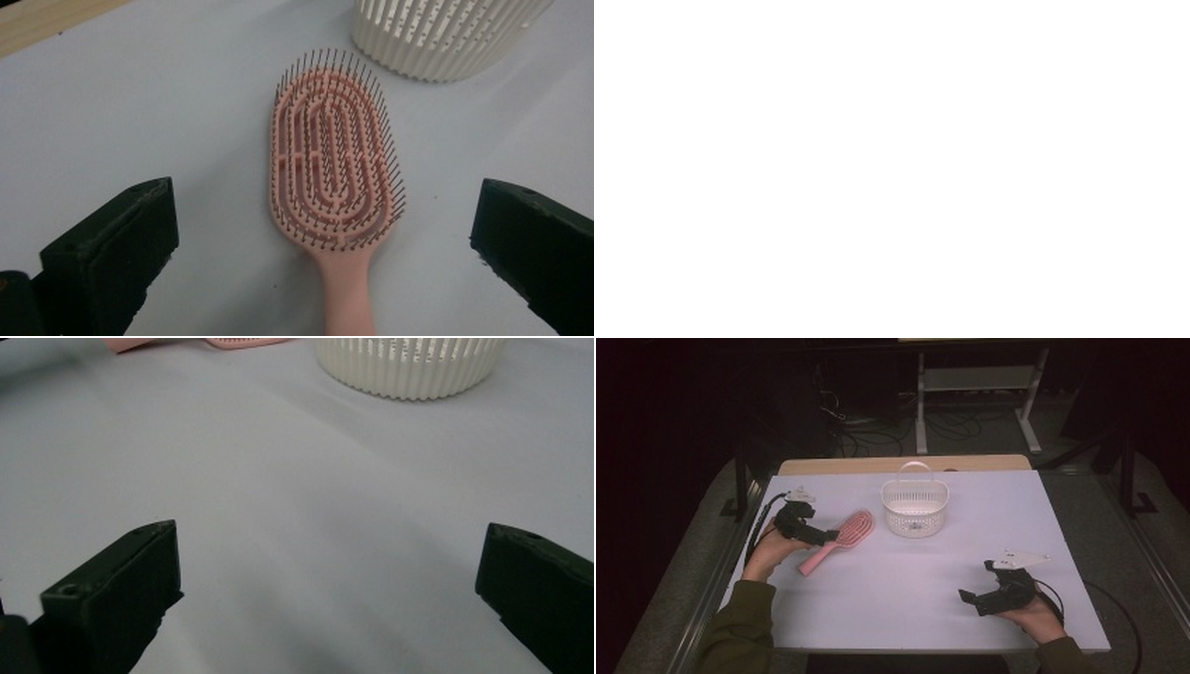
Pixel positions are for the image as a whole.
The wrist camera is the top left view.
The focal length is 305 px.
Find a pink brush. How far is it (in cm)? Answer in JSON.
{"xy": [333, 174], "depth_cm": 17.5}
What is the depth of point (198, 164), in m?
0.19
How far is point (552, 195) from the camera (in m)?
0.19
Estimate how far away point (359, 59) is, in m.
0.23
